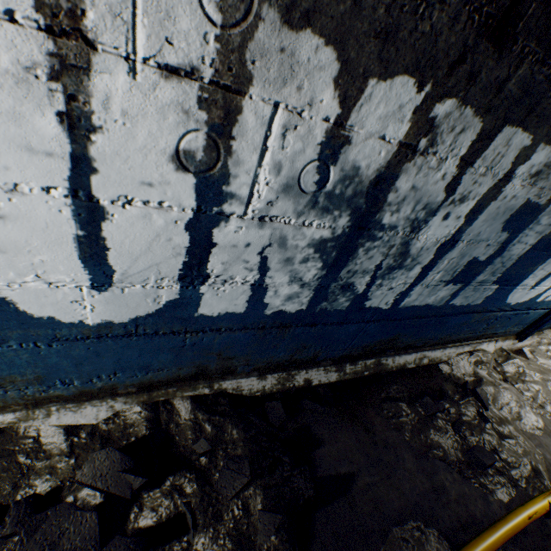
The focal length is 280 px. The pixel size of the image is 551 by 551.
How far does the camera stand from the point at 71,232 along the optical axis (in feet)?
2.57

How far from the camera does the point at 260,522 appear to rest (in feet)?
3.89

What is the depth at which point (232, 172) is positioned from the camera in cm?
81

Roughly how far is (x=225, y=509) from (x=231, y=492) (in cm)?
9

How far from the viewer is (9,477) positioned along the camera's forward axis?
1.13m

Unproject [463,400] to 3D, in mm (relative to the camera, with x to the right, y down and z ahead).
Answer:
(1504, 1002, 2203)

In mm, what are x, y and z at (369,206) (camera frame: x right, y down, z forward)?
(365, -268, 1065)

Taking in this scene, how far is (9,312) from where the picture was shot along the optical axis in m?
0.90

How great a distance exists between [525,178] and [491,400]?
2062 mm

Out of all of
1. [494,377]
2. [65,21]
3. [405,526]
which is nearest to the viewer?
[65,21]

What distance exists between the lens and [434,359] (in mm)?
2510

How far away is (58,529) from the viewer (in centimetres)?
106

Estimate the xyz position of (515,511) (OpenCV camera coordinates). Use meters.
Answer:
(1.49, 1.47, 1.71)

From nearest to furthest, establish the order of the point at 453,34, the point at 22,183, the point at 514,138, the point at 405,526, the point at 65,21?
the point at 65,21 → the point at 22,183 → the point at 453,34 → the point at 514,138 → the point at 405,526

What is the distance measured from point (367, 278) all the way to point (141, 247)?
1.04 metres

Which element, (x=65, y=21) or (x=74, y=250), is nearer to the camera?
(x=65, y=21)

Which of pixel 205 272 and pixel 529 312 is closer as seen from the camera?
pixel 205 272

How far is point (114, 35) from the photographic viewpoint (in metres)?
0.54

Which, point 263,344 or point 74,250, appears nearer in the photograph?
point 74,250

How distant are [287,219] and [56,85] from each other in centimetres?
67

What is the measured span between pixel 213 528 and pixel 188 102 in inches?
64.6

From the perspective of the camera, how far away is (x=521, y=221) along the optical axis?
4.86 feet

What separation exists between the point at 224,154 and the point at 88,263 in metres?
0.54
